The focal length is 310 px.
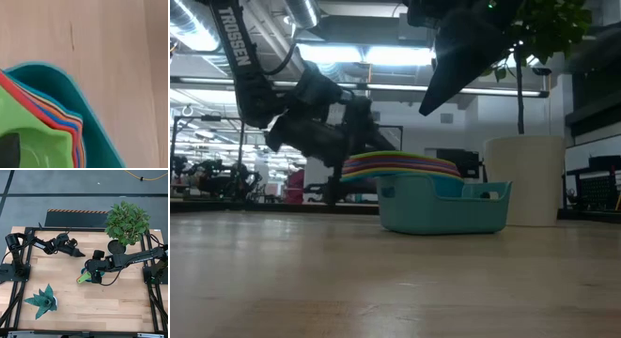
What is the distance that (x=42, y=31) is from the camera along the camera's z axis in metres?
0.26

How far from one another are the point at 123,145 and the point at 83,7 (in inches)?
4.96

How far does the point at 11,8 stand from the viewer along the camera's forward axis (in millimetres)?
256

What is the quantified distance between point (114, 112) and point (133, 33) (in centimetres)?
7.6

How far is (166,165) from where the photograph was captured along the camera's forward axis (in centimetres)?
26.7

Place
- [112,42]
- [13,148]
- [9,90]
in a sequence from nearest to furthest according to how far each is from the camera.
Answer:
1. [13,148]
2. [9,90]
3. [112,42]

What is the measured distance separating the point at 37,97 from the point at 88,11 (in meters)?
0.13

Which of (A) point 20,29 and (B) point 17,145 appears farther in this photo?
(A) point 20,29

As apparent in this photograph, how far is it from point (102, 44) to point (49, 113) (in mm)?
122

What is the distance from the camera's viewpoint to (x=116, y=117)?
0.26m

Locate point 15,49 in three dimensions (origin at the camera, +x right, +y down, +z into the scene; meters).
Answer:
(-0.055, -0.028, 0.249)

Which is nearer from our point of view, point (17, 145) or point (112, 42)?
point (17, 145)

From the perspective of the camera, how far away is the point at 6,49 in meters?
0.25

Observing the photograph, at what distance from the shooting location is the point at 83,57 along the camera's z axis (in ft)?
0.87

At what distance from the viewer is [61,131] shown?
168 millimetres

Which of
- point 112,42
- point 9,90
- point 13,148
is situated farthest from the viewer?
point 112,42

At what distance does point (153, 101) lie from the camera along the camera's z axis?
0.28m

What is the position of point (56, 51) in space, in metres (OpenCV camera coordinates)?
(-0.023, -0.027, 0.260)

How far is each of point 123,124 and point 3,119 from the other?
133mm

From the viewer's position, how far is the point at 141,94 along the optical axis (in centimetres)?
27.6

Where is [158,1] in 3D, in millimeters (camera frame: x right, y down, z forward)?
(73, -80, 305)

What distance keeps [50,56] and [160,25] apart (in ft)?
0.38

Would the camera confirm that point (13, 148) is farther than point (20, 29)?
No
